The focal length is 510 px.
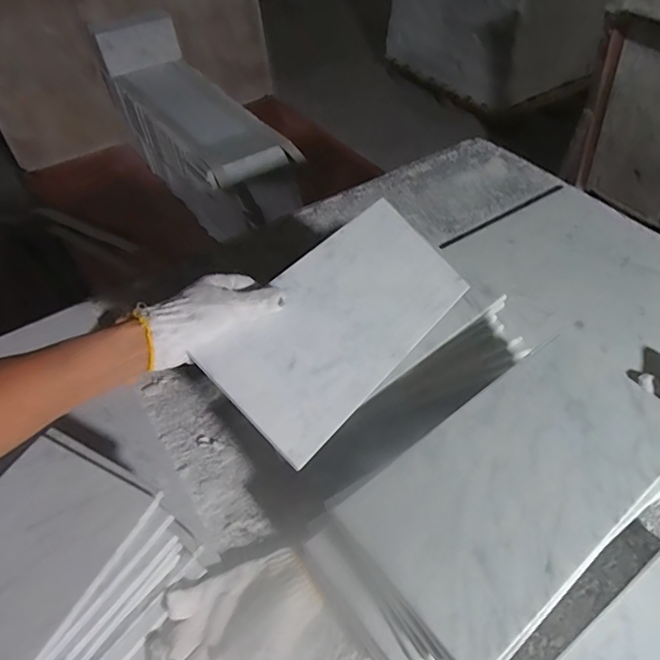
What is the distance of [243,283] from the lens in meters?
0.512

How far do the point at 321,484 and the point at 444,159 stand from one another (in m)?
0.755

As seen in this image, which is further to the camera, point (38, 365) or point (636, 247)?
point (636, 247)

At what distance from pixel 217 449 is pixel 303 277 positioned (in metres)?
0.242

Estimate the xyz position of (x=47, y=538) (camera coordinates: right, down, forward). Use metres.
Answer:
(-0.255, 0.188, 0.461)

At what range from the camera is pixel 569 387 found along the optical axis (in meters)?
0.494

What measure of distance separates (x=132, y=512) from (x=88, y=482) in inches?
2.26

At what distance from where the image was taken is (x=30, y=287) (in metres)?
1.633

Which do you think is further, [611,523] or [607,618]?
[607,618]

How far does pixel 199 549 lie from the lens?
0.518 metres

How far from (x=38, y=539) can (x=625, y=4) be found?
1995mm

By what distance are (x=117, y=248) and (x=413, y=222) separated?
120.9 cm

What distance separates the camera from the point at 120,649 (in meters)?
0.462

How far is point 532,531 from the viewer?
1.336ft

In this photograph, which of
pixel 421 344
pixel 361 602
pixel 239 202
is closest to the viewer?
pixel 361 602

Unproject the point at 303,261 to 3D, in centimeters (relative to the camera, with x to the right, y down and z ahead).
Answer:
(-2.8, -7.3, 54.8)

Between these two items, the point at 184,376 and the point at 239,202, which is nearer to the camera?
the point at 184,376

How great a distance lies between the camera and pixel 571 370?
50.7cm

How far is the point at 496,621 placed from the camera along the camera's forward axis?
36.4 centimetres

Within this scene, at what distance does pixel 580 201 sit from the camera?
3.038 feet

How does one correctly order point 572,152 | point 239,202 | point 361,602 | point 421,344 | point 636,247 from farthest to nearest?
point 572,152 > point 239,202 > point 636,247 > point 421,344 > point 361,602

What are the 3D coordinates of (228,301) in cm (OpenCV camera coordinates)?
(-9.4, -2.6, 47.6)

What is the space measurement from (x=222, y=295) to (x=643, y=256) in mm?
733
